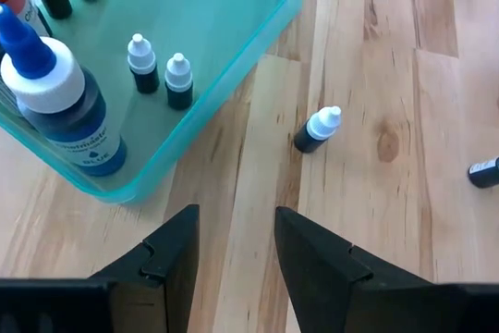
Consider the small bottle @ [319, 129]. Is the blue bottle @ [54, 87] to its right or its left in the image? Left
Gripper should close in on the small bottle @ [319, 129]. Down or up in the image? Up
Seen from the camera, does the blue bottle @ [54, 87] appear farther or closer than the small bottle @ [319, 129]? Closer
